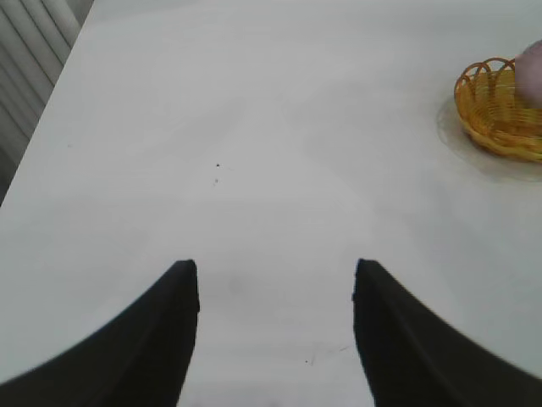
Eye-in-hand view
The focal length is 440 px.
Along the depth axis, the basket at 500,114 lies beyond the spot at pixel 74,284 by 7.0cm.
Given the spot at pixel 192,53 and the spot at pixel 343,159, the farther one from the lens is the spot at pixel 192,53.
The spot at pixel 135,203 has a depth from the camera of 41.6cm.
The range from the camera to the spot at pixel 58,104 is 50.8cm.
